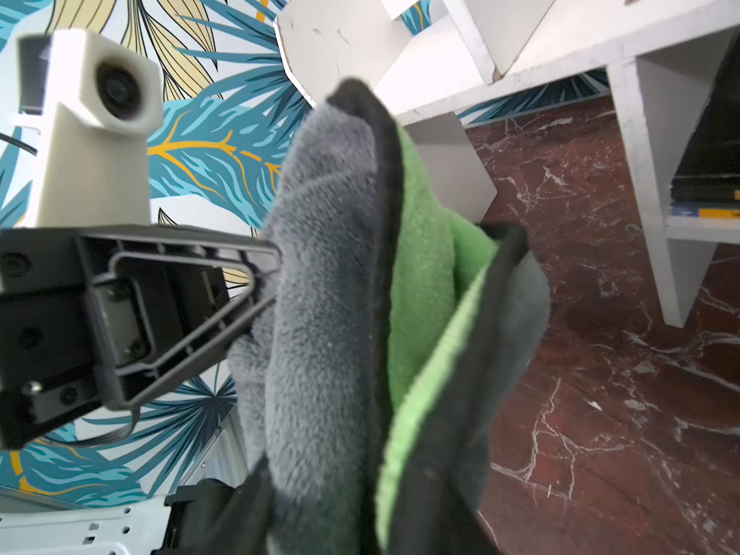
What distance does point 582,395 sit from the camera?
0.982ft

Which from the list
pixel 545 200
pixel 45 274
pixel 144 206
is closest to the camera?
pixel 45 274

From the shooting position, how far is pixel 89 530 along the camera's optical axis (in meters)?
0.27

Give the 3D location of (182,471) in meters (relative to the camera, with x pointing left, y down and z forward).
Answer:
(0.383, 0.368, 0.612)

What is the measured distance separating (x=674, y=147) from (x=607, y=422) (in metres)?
0.20

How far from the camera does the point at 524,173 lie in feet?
1.63

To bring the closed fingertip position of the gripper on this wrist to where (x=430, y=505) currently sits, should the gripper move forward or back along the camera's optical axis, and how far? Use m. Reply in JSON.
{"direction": "back", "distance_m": 0.031}

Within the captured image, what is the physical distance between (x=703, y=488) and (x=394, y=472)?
291 mm

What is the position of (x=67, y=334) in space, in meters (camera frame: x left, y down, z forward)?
(0.107, 0.019, 0.103)

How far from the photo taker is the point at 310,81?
309mm

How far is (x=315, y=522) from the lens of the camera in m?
0.07

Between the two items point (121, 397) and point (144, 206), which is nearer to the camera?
point (121, 397)

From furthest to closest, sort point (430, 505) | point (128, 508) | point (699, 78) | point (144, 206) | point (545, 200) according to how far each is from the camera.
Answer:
1. point (545, 200)
2. point (128, 508)
3. point (699, 78)
4. point (144, 206)
5. point (430, 505)

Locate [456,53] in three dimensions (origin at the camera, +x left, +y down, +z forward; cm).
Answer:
(-6.8, -16.7, 25.2)

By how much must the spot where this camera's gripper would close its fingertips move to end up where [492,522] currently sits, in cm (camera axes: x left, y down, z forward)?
(-11.5, 15.4, 19.3)

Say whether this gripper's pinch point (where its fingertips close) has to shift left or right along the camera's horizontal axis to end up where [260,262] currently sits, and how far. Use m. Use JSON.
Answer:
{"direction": "left", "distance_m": 0.028}

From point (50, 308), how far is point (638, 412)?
38.0 cm

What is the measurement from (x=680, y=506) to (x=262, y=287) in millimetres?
315

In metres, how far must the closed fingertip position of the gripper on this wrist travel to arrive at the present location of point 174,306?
0.09

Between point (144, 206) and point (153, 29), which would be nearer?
point (144, 206)

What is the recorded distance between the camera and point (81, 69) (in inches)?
4.21

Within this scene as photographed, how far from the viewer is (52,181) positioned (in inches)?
4.47

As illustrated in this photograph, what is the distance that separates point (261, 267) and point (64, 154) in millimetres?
99

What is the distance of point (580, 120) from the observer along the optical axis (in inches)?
19.07

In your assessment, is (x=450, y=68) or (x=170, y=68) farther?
(x=170, y=68)

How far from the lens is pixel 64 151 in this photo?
0.12 metres

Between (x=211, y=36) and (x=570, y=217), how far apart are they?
61.0 centimetres
